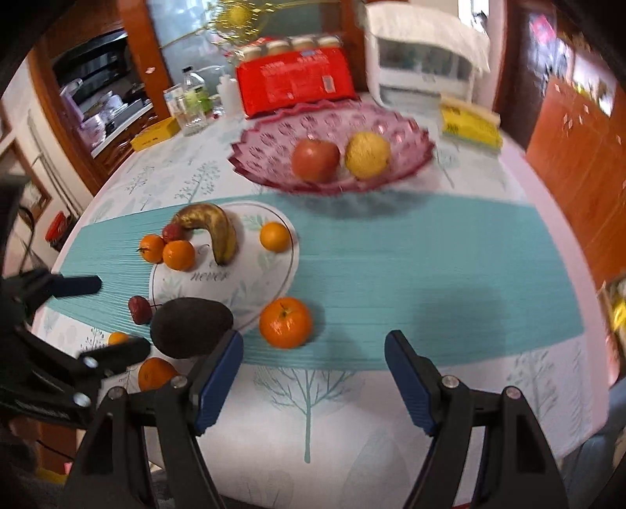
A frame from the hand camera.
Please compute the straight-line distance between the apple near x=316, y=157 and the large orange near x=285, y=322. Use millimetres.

207 mm.

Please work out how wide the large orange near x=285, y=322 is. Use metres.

0.044 m.

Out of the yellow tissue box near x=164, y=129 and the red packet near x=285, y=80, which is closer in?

The red packet.

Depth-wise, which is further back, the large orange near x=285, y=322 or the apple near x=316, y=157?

The apple.

